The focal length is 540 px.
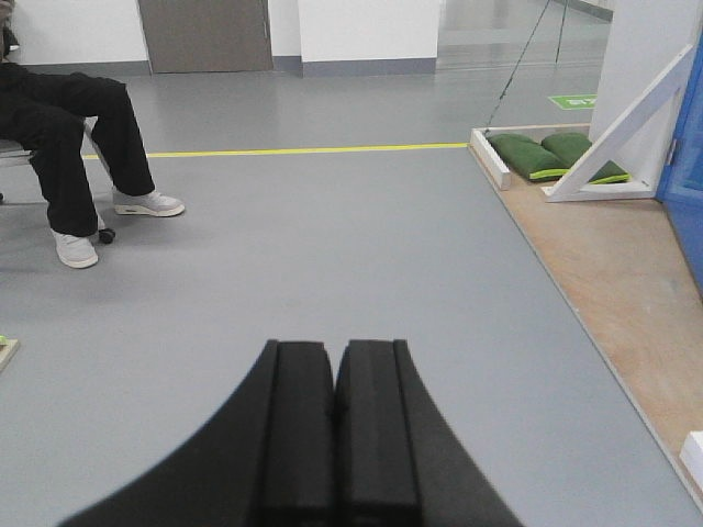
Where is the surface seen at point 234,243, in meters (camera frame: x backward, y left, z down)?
(-1.943, 0.372, 0.013)

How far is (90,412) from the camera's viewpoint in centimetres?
128.2

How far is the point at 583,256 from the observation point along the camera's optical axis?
5.805 feet

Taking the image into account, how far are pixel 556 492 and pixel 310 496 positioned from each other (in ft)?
3.80

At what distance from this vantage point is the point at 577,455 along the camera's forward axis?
113.9 cm

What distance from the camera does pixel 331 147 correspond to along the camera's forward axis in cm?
271.3

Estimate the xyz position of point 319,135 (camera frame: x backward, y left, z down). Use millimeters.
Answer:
(-2883, 105, -550)

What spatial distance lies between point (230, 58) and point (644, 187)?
303.3 cm

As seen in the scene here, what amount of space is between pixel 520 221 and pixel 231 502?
2024 mm

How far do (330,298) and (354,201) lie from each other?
0.65 meters

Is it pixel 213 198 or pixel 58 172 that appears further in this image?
pixel 213 198

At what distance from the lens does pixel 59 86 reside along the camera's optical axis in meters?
1.77

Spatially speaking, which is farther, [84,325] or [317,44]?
[317,44]

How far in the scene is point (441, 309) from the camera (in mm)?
1576

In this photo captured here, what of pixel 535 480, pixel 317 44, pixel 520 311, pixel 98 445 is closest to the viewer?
pixel 535 480

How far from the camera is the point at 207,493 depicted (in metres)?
0.08

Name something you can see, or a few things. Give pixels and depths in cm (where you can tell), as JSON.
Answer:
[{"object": "blue door", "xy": [691, 177]}, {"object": "seated person", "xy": [66, 144], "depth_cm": 162.1}]

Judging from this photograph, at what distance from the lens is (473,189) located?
2.25 m
